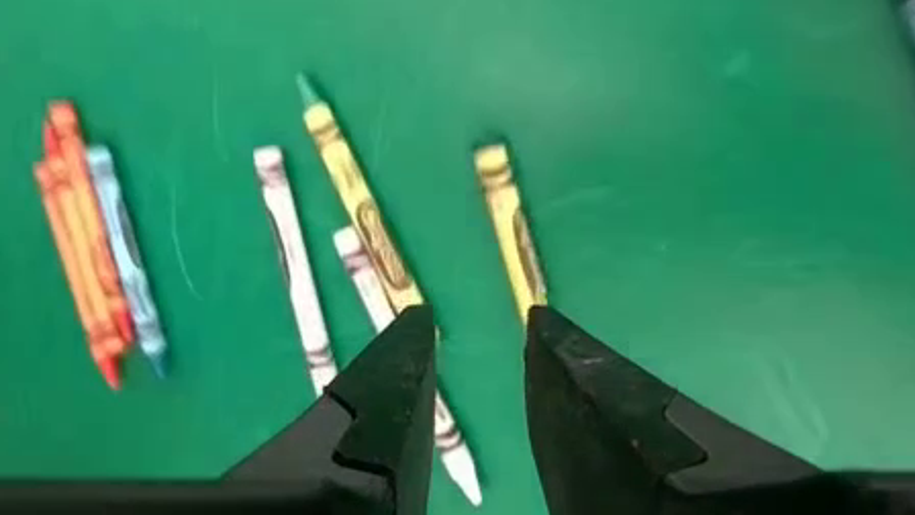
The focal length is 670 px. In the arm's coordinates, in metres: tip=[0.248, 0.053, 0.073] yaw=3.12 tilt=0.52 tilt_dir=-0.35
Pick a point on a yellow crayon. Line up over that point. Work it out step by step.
Yellow crayon: at (509, 236)
Going straight down, the gripper lands at: (607, 254)
Gap right in the picture: about -0.025 m
Gap up in the picture: about 0.003 m
Picture right, in the arm's axes = (cos(yaw), sin(yaw)) = (cos(3.12), sin(3.12)) = (-1.000, 0.022)
Picture up, in the arm's axes = (-sin(yaw), cos(yaw)) = (-0.022, -1.000)
Move = gap right * picture right + gap up * picture up = -0.025 * (-1.000, 0.022) + 0.003 * (-0.022, -1.000) = (0.025, -0.004) m
New position = tip + move = (0.248, 0.053) + (0.025, -0.004) = (0.273, 0.049) m
Length of the move = sqrt(0.025^2 + (-0.004)^2) = 0.025 m
Already lined up (within 0.02 m)? 0.025 >= 0.02, so no
